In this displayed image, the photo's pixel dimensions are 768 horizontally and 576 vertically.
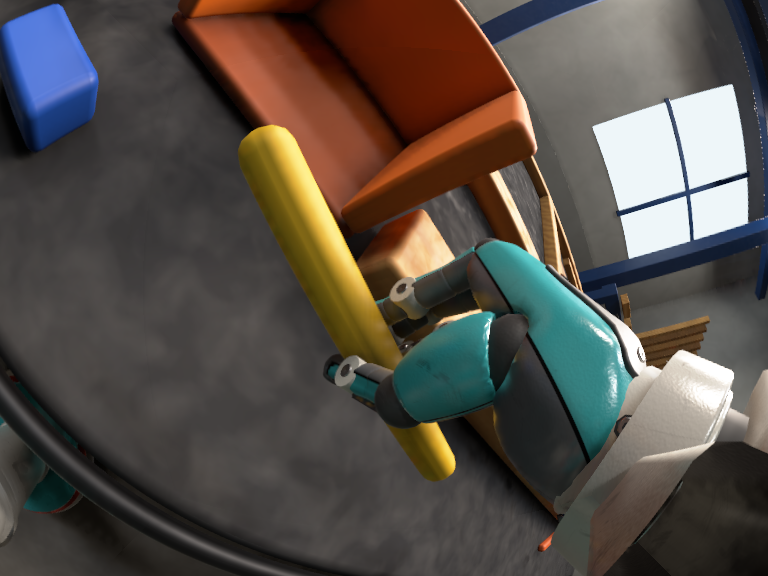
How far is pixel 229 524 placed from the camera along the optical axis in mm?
151

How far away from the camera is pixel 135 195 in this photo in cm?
15.7

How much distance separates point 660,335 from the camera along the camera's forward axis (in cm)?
259.3

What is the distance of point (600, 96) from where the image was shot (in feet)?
8.035

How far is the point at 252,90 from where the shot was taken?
0.226 meters

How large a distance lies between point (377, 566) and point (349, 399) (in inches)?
7.59

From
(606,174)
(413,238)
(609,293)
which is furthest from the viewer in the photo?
(606,174)

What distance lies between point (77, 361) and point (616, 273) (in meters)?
3.618

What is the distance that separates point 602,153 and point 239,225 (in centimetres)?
420.5

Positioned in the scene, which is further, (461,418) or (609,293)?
(609,293)

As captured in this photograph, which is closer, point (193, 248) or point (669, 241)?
point (193, 248)

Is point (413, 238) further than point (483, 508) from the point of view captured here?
No

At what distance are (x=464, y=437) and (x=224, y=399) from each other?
1.103 feet

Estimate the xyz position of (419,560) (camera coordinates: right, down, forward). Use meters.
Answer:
(0.043, 0.331, 0.267)

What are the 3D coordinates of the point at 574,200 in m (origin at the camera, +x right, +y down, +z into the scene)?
(2.564, -1.178, 3.467)

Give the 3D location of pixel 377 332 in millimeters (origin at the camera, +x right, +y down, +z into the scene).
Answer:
(-2, 14, 94)

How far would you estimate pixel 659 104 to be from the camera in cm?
209.5

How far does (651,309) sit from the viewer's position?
377.3 cm

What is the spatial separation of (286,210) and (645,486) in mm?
86

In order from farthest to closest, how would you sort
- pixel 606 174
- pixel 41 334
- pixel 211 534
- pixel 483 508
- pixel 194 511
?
pixel 606 174
pixel 211 534
pixel 483 508
pixel 194 511
pixel 41 334

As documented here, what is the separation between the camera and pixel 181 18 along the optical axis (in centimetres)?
17.0

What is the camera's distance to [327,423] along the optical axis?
0.783 feet

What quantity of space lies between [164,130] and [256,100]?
0.090m
